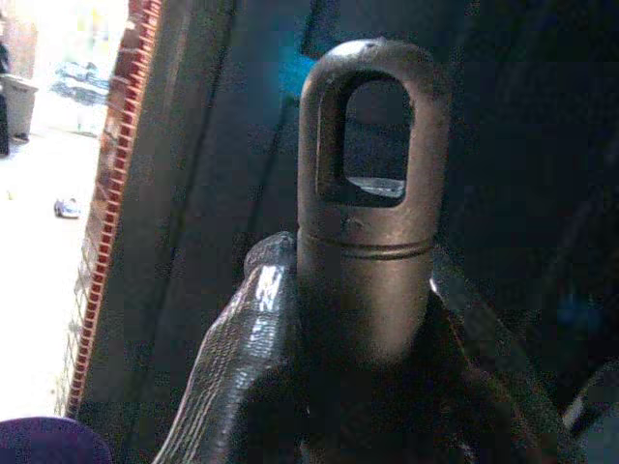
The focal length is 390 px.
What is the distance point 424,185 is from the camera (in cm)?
6.1

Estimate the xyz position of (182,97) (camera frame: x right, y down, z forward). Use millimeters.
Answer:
(-208, -216, 647)

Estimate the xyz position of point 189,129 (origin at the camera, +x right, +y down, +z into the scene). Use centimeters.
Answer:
(-20.4, -16.9, 66.9)

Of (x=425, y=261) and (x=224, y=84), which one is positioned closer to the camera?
(x=425, y=261)

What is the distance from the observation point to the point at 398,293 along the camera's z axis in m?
0.06

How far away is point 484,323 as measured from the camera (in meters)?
0.06

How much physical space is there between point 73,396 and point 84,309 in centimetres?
19.2

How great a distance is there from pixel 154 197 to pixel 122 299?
8.05 inches

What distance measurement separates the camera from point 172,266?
0.73 metres

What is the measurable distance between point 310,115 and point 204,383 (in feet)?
0.15

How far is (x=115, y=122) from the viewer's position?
2.153 ft

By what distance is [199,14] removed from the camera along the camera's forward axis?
0.59 meters

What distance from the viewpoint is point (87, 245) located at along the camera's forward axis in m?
0.77

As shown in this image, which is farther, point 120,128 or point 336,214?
point 120,128

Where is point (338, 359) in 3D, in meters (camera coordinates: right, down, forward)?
(0.005, 0.022, 0.067)

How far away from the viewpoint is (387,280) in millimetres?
61

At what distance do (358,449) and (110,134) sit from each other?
2.387 feet

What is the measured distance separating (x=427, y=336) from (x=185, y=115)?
66.8 centimetres

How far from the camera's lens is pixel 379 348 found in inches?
2.62
